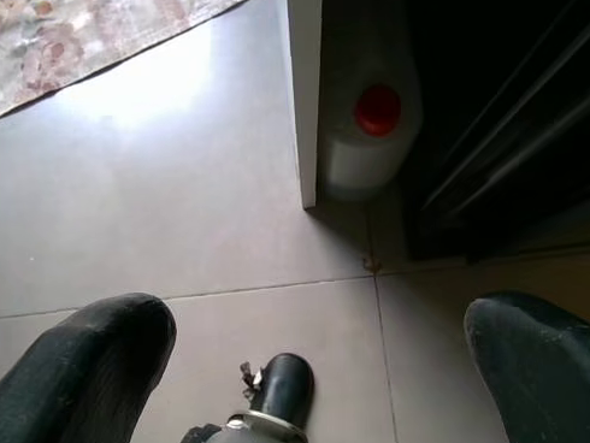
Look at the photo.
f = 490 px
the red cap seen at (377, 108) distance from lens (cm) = 45.9
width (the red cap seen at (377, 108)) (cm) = 4.5
